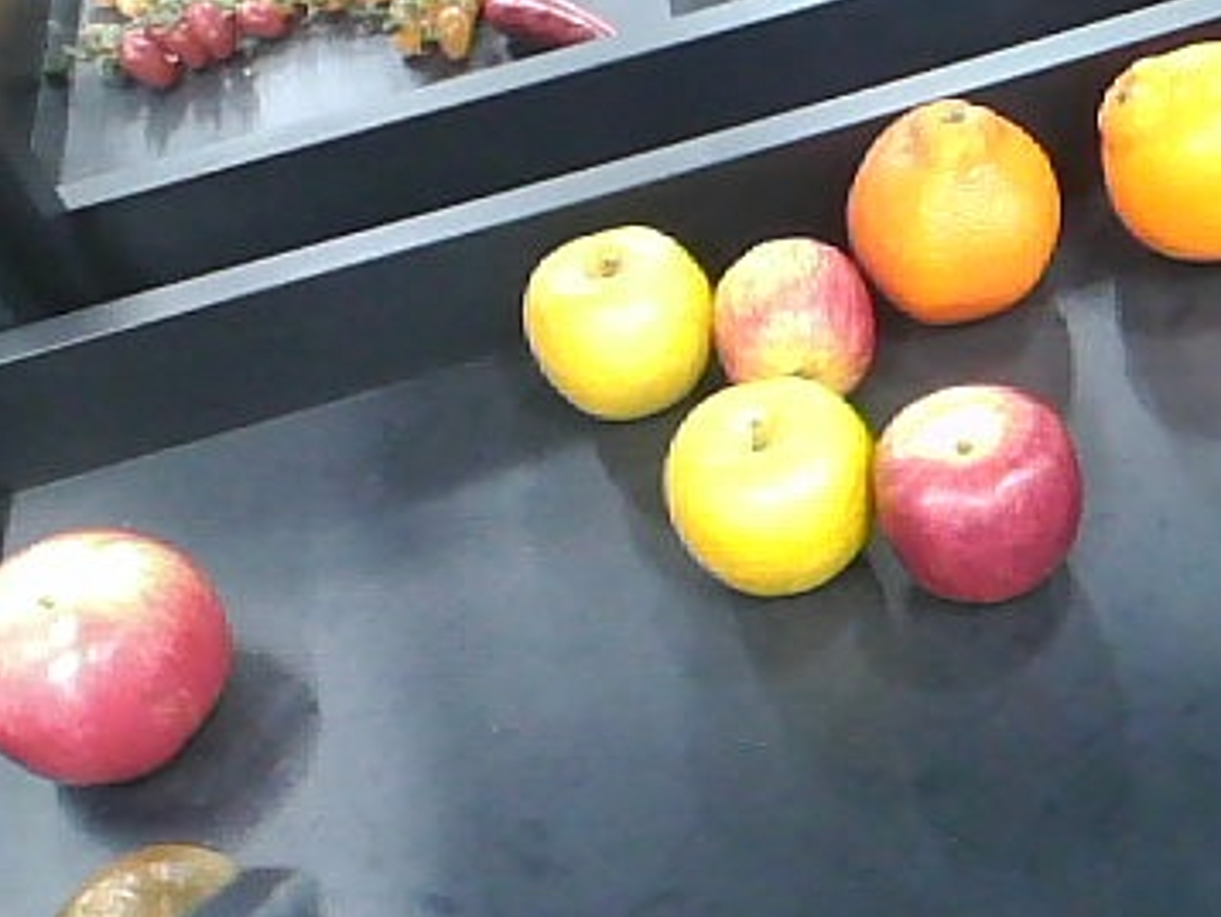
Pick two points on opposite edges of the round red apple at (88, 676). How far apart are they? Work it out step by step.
Real size ≈ 9.0 cm
Opposite edges: (88, 532), (88, 781)
Size in the image = 781 - 532 = 249 px
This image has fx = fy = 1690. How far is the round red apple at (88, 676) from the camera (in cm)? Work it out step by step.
Distance from the camera = focal length · real size / size in the image = 1690 · 9.0 / 249 = 61.1 cm
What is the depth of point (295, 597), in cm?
70.7
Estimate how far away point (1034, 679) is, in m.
0.62
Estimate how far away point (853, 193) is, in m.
0.74
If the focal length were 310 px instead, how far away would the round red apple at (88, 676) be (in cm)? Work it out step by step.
Distance from the camera = focal length · real size / size in the image = 310 · 9.0 / 249 = 11.2 cm
